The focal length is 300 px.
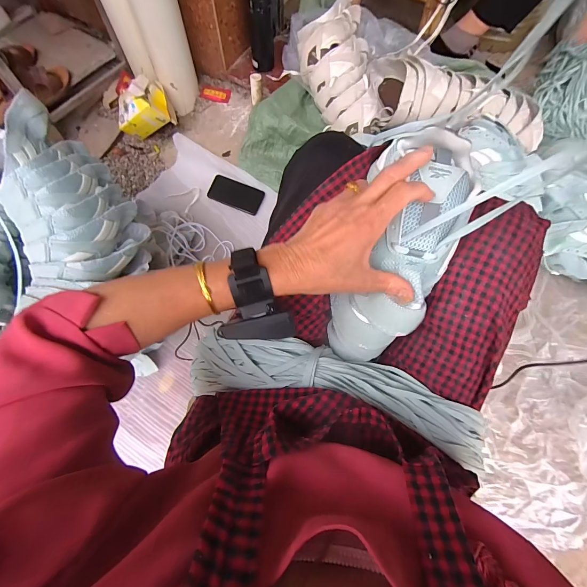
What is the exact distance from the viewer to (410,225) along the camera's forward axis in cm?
30.2

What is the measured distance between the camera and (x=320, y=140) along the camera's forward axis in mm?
363

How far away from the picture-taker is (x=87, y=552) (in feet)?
0.458

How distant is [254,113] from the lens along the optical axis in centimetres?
79.5

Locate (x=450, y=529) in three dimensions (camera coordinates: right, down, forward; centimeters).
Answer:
(10.1, 15.2, 19.2)

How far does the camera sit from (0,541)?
0.123 meters

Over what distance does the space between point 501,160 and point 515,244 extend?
1.434 ft

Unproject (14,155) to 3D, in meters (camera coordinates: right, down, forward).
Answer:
(-0.451, -0.223, 0.482)

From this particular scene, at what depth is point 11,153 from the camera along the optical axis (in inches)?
18.83

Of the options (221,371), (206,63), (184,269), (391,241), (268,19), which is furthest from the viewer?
(206,63)

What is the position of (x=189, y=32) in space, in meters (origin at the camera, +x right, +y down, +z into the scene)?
(-0.283, -0.711, 0.812)

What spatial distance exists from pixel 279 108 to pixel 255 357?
715 mm

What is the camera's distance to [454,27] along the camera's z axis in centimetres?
80.7

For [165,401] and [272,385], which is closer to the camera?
[272,385]

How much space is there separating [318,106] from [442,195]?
63.9 cm

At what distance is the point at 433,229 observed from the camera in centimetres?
29.9

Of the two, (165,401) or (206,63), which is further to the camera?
(206,63)

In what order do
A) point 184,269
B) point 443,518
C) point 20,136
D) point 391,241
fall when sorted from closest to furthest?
point 443,518 < point 184,269 < point 391,241 < point 20,136

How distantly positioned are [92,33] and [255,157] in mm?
745

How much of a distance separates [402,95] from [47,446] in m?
0.899

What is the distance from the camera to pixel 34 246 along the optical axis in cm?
48.5

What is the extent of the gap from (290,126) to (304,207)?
22.18 inches
